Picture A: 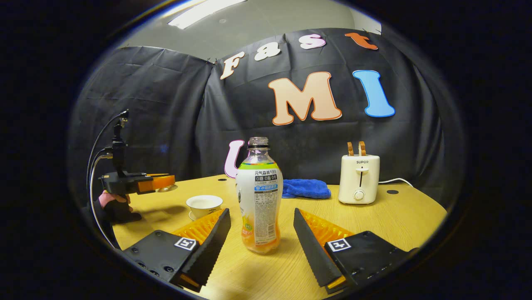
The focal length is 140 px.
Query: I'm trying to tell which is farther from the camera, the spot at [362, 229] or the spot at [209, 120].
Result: The spot at [209, 120]
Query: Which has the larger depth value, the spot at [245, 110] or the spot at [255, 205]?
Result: The spot at [245, 110]
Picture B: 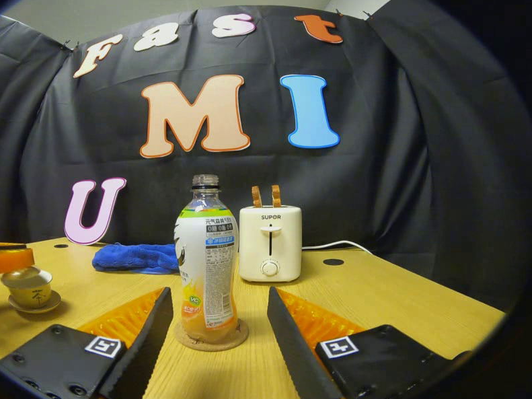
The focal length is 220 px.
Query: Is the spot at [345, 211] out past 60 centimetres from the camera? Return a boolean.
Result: True
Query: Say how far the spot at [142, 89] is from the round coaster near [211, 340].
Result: 97.7 centimetres
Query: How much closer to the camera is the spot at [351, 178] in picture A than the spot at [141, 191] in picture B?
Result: 36.1 centimetres
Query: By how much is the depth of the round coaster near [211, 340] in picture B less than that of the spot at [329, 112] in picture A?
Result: 46.1 centimetres
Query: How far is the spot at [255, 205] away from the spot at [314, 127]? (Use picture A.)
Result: 65.1 centimetres
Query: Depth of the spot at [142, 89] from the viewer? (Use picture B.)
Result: 68.3 centimetres
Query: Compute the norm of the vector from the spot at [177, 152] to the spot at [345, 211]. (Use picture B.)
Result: 66.0 centimetres
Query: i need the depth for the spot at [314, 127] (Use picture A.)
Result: 69.9 centimetres
